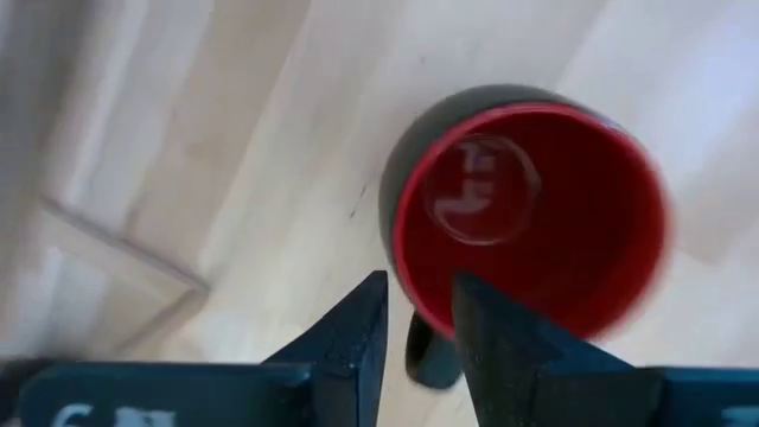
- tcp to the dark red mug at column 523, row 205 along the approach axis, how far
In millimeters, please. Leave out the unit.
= 103
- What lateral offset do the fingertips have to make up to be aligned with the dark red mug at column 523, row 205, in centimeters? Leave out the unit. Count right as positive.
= 6.6
